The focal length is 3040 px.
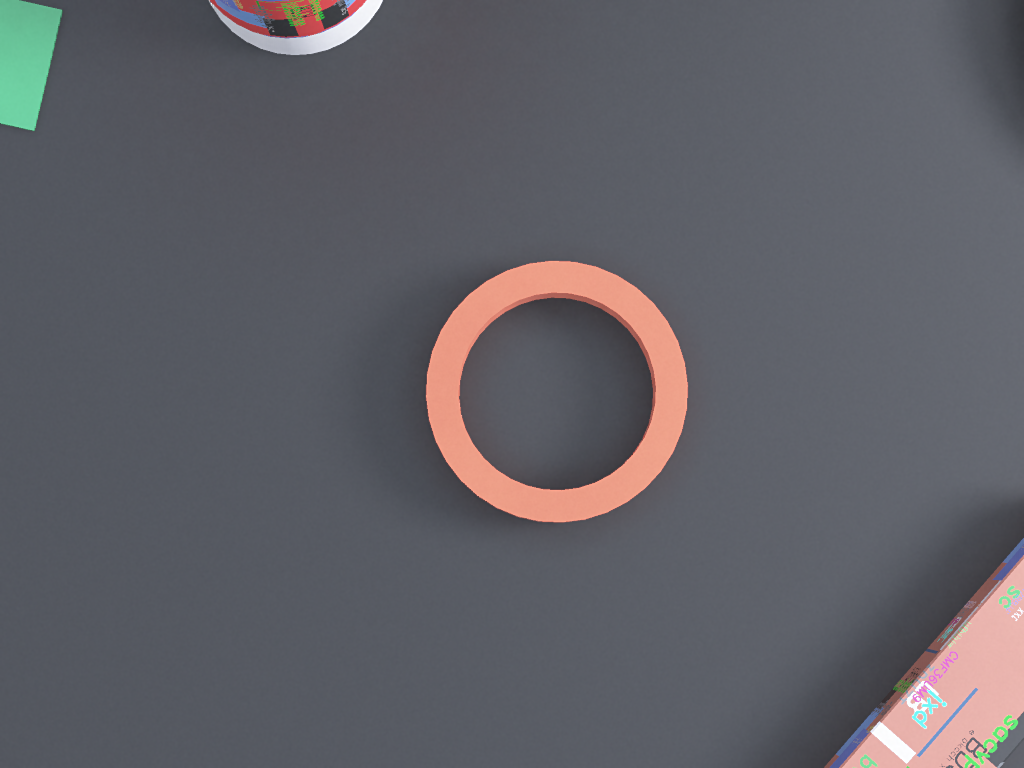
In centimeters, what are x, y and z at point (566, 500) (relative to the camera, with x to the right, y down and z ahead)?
(2.1, 4.5, 116.4)

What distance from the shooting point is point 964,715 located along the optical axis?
114.7 cm

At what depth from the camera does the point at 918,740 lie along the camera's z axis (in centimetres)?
114.7

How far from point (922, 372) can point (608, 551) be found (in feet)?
0.47

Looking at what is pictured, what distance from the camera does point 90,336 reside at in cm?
119.1

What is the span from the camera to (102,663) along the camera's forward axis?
1185 millimetres

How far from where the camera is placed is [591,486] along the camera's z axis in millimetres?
1164

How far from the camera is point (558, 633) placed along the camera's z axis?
46.66 inches

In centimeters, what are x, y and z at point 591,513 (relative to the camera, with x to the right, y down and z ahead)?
(3.0, 5.0, 116.4)

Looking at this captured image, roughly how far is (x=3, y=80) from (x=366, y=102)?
14.3 centimetres

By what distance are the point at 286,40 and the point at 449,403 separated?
0.15 meters

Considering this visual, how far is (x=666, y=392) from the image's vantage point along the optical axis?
1.17 m

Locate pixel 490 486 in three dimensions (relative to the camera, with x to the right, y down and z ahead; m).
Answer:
(-0.008, 0.039, 1.164)

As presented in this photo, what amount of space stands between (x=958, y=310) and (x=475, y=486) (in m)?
0.20

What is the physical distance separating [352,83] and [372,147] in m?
0.03

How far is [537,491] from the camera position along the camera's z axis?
116.4 centimetres

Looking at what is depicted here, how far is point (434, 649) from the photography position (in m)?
1.19

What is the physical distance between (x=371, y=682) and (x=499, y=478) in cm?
9.6
